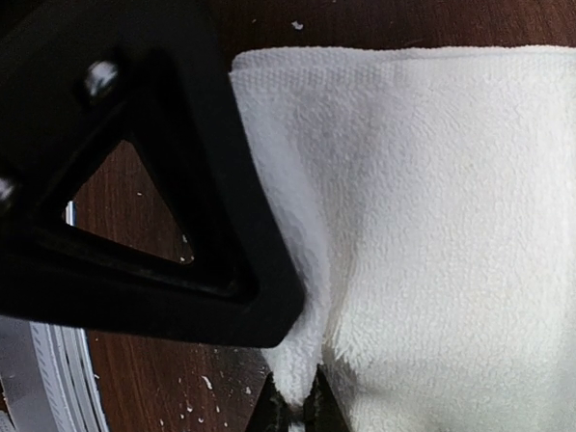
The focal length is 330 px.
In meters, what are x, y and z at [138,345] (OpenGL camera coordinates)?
(-0.076, -0.066, -0.146)

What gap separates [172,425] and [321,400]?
112 mm

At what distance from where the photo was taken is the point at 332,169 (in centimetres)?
8.5

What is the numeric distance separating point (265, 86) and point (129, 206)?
9.2 centimetres

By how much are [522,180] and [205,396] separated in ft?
0.46

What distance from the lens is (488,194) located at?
6.4 cm

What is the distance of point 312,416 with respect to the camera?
7.1 cm

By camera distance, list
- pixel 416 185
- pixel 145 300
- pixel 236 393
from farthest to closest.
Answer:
pixel 236 393
pixel 416 185
pixel 145 300

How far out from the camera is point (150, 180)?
134 millimetres

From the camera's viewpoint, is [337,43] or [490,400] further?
[337,43]

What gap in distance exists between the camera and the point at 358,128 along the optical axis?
0.08 meters

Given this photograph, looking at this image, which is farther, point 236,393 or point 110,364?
point 110,364

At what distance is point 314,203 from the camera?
87mm

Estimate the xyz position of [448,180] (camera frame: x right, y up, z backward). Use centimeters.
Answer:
(3.7, 0.8, -6.8)

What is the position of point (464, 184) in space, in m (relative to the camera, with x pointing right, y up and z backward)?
(0.040, 0.007, -0.066)

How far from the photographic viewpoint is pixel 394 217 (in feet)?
0.25

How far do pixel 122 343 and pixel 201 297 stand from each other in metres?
0.13

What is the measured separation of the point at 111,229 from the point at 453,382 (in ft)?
0.53

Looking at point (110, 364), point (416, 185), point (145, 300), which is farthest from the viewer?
point (110, 364)

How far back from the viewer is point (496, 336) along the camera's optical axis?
0.06 metres

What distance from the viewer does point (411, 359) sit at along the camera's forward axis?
0.07m

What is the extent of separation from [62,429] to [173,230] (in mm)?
299

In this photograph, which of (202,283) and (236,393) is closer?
(202,283)
